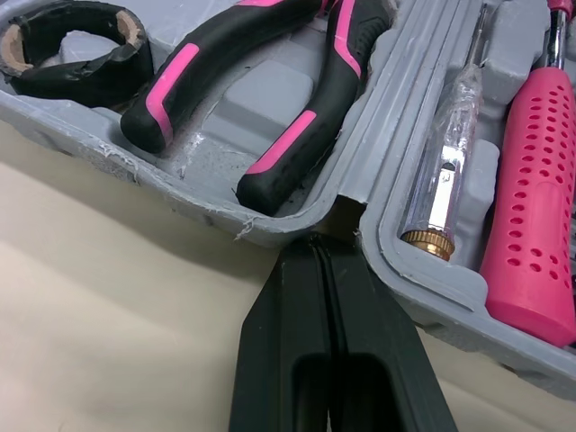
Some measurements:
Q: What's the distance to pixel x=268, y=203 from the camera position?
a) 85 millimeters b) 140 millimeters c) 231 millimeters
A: a) 85 millimeters
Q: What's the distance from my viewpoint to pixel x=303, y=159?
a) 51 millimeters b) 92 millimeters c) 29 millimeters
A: b) 92 millimeters
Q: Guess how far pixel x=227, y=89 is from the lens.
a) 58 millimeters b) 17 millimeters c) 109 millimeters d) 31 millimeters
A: c) 109 millimeters
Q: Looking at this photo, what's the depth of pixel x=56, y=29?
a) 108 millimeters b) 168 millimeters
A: a) 108 millimeters
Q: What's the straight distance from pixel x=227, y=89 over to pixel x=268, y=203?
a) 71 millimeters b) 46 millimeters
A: b) 46 millimeters
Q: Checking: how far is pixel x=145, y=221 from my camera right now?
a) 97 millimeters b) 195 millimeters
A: a) 97 millimeters
